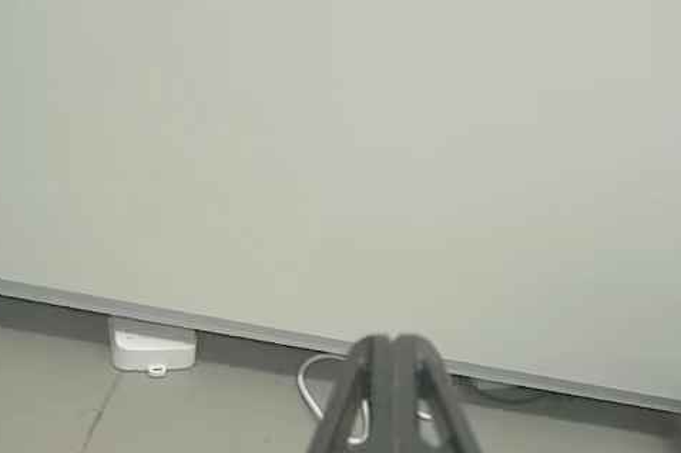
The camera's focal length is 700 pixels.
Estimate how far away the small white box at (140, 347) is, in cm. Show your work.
True span ≈ 9.3 cm
Edges: (111, 342), (194, 357)
Span in the image = √((194 - 111)² + (357 - 342)²) = 84 px
Distance = focal length · true span / span in the image = 700 · 9.3 / 84 = 77.5 cm
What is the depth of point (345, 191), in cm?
71.7
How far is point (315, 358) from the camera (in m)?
0.899
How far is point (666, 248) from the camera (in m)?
0.781
